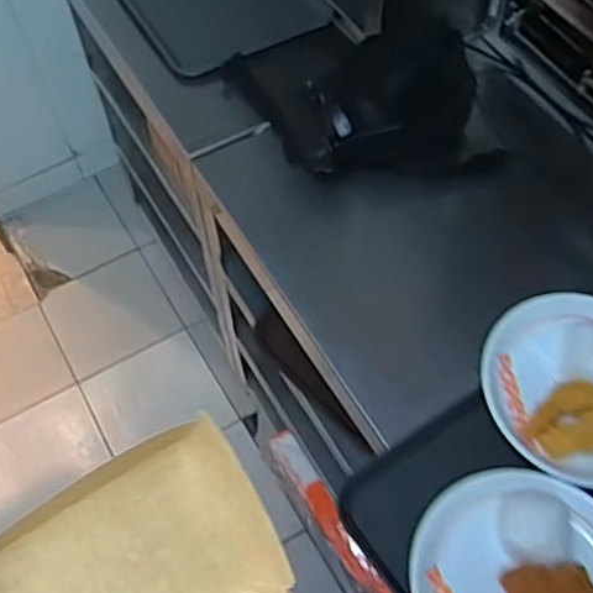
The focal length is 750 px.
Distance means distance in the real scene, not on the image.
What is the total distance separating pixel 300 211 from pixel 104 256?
3.361ft

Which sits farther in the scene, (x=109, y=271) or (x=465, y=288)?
(x=109, y=271)

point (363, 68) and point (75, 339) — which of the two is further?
point (75, 339)

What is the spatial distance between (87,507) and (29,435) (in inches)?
53.66

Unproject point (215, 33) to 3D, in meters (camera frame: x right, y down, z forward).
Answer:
(-0.132, -0.426, 1.233)

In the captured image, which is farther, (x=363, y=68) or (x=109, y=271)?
(x=109, y=271)

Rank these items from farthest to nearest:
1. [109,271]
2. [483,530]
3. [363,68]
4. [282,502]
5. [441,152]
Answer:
[109,271], [282,502], [441,152], [363,68], [483,530]

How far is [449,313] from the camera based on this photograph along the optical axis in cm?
114.0

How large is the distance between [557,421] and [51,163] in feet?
5.207

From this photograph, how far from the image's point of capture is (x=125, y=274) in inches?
77.08

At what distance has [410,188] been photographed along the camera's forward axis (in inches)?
44.13

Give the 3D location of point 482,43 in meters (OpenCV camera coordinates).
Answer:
(0.289, -0.392, 1.185)

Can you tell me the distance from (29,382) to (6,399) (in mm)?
63

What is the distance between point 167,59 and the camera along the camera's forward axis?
3.888ft

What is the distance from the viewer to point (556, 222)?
1.077 metres

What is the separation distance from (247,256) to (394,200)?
0.840 feet

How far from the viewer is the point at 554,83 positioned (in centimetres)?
108.5

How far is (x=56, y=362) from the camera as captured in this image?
180.5 centimetres

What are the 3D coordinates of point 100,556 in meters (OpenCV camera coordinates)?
(-0.121, 0.161, 0.457)

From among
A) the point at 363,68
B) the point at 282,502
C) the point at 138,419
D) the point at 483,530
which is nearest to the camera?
the point at 483,530

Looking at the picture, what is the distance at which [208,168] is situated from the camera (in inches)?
41.48

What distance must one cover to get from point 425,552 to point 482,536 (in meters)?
0.059

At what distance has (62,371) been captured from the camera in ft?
5.860
